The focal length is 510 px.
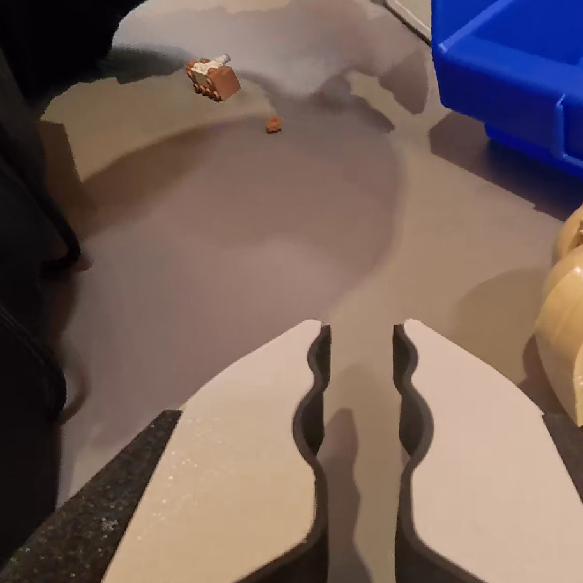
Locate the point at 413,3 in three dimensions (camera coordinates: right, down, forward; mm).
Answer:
(85, -179, 350)

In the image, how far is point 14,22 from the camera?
0.424m

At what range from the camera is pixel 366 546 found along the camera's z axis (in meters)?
0.151

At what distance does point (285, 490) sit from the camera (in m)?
0.076

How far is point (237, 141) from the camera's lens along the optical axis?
0.326 meters

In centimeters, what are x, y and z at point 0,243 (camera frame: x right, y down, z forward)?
(-11.9, -1.7, 24.6)

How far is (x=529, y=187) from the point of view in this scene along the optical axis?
0.220m

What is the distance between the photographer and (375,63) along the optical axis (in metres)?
0.327

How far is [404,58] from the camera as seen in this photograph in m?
0.318

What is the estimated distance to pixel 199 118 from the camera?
35.9 cm

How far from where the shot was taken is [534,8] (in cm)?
22.8

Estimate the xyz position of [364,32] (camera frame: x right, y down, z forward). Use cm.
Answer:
(5.4, -16.1, 35.4)
